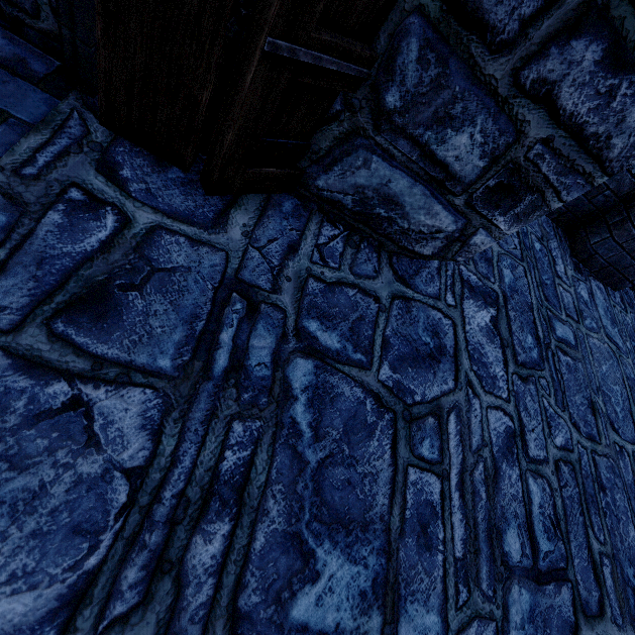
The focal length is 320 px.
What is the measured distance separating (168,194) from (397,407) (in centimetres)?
140

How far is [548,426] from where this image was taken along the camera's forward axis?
7.16 feet

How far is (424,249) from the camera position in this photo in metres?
1.86

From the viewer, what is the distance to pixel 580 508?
2.04 meters

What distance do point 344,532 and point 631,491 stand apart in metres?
2.64

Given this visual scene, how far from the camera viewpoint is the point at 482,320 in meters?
2.23

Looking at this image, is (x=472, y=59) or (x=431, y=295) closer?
(x=472, y=59)

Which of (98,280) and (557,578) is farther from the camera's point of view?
(557,578)

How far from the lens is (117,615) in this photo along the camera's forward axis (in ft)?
2.74

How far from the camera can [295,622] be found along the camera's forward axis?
1.03 meters

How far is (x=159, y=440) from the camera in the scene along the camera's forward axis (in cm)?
102

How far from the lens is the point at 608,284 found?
397 centimetres

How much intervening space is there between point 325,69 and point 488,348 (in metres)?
1.86

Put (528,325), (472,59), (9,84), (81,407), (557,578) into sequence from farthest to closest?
(528,325), (557,578), (9,84), (472,59), (81,407)

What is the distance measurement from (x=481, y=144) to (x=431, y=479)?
1476mm

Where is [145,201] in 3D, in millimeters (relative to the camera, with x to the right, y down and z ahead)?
(-679, -460, 1278)

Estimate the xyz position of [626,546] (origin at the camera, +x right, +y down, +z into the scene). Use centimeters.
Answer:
(205, 152, 214)

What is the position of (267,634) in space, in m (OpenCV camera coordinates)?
(-0.15, 0.96, 0.98)

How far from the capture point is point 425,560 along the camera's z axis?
1343 mm

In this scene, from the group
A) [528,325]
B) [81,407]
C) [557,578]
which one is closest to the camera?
[81,407]

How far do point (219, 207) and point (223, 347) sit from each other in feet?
2.14

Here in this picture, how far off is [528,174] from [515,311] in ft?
4.70

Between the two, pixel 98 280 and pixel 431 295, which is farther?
pixel 431 295
